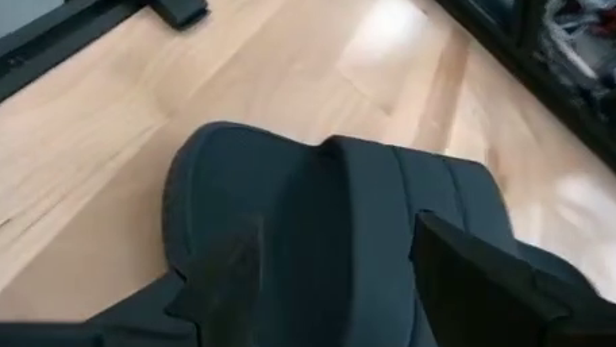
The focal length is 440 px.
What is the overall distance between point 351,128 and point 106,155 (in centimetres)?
13.3

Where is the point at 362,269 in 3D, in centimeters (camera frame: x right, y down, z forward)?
(1.7, 3.0, 13.7)

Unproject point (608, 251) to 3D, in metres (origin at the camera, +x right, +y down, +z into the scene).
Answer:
(0.238, 0.062, 0.353)

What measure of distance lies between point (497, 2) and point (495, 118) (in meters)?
0.121

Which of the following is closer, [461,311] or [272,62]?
[461,311]

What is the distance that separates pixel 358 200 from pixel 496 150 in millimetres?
216

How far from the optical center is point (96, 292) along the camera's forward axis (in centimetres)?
13.7

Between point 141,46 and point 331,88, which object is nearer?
point 141,46

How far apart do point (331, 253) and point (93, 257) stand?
7.8cm

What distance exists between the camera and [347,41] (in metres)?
0.281

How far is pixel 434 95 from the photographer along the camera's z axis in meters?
0.312

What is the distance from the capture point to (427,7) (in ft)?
1.219

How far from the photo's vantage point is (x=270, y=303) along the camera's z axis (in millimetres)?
143

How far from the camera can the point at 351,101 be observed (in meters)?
0.255

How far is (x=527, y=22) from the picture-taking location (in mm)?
372

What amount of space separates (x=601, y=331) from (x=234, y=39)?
0.206 meters

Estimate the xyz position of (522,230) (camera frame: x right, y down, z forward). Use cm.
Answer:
(14.3, 3.8, 29.7)

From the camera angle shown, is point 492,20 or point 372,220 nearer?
point 372,220

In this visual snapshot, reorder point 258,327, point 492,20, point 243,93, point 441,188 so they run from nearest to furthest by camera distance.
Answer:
point 258,327 → point 441,188 → point 243,93 → point 492,20

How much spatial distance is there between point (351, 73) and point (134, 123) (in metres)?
0.143

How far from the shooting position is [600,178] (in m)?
0.414

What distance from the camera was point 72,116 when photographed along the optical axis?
6.17 inches

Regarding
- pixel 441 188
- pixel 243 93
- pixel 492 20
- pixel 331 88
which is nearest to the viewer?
pixel 441 188
